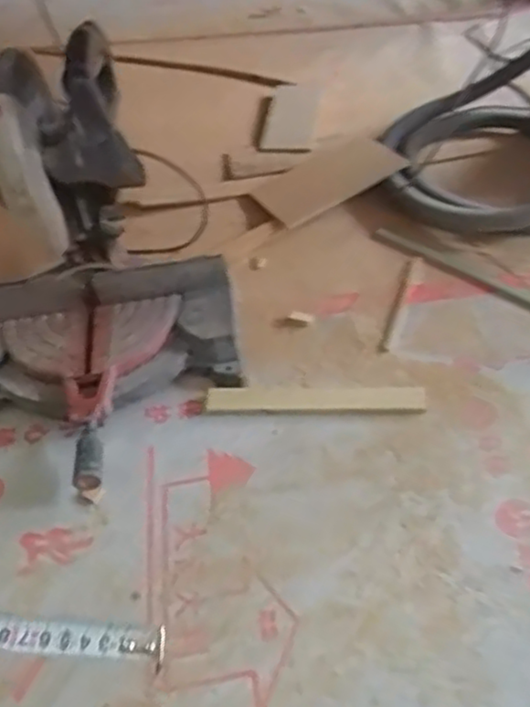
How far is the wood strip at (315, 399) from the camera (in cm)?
100.9
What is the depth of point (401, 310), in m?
1.143
